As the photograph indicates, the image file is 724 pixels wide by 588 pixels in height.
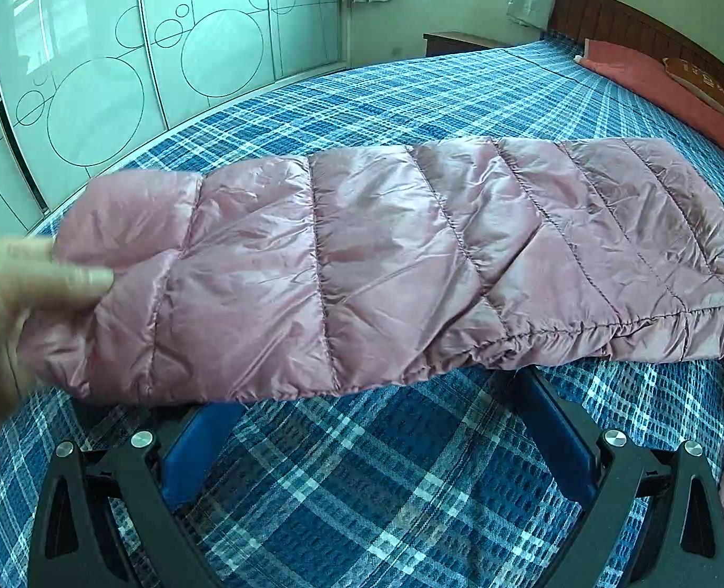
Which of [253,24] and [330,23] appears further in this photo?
[330,23]

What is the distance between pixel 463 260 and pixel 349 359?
0.049 meters

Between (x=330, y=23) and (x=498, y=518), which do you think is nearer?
(x=498, y=518)

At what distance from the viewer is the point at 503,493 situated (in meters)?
0.078

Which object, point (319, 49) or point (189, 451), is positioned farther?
point (319, 49)

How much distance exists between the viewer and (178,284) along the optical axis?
0.317 feet

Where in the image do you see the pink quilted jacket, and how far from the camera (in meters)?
(380,261), 0.103 meters

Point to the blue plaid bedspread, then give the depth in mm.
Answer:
(380, 518), 76 mm

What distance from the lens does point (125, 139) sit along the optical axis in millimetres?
1076

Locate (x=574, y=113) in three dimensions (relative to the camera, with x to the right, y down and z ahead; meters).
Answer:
(0.275, -0.235, 0.305)

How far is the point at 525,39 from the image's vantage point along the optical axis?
105.5 cm

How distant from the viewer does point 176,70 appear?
105.5cm

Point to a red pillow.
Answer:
(669, 93)

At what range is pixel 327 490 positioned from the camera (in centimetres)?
8.1

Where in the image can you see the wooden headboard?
[643,29]

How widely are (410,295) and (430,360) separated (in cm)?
2.0

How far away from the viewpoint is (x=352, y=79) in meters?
0.288

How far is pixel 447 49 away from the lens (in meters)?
1.103

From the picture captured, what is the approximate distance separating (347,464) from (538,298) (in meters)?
0.077

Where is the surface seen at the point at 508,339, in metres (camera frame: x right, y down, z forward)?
(0.041, 0.013, 0.084)

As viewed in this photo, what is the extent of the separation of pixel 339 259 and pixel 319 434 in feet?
0.184
